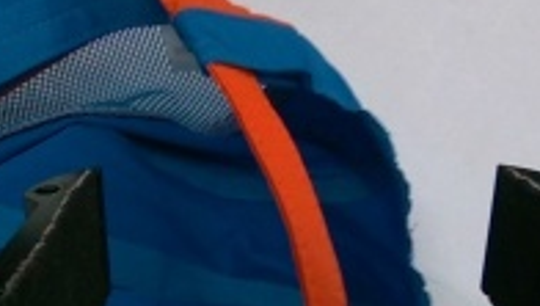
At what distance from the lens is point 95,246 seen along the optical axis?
97 mm

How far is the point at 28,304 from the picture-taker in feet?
0.236

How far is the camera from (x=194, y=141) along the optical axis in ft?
0.616

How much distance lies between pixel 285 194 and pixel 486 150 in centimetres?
11.7

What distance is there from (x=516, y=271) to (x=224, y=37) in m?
0.085

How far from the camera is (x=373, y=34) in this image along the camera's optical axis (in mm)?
249

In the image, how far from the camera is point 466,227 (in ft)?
0.635

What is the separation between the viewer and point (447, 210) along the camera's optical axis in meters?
0.197

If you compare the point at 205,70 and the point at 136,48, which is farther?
the point at 136,48

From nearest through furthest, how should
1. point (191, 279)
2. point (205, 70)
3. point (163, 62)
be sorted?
1. point (205, 70)
2. point (191, 279)
3. point (163, 62)

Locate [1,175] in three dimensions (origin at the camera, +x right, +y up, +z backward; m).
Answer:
(-0.080, -0.007, -0.172)

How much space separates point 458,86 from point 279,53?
106mm

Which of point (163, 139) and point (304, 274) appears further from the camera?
point (163, 139)

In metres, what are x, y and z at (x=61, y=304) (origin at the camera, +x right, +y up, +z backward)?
(-0.029, -0.021, -0.082)

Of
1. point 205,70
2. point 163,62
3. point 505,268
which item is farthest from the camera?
point 163,62

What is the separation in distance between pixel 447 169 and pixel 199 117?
0.086 meters

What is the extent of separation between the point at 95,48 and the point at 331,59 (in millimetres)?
95

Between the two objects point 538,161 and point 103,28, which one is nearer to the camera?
point 103,28

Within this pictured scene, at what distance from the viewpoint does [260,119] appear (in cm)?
13.1

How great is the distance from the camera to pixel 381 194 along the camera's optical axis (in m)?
0.167

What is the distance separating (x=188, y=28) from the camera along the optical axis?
14.4cm

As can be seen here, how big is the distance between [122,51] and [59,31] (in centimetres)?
2.1

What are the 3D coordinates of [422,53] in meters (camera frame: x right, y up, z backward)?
(0.060, 0.039, -0.242)
